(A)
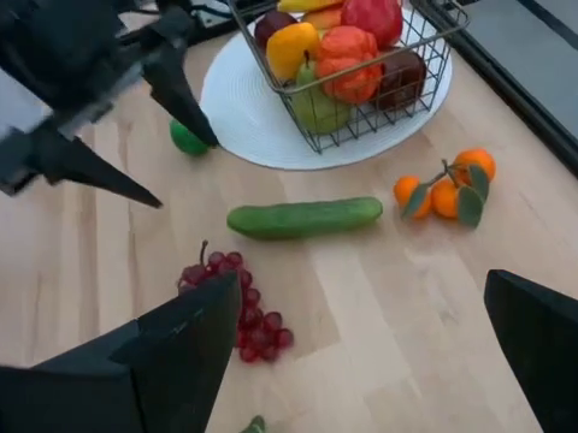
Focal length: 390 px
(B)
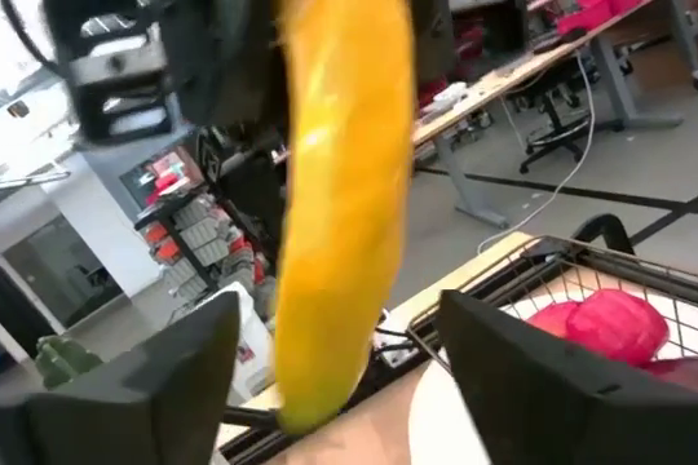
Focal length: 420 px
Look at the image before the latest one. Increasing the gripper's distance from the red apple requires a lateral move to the left.
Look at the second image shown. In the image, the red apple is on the right.
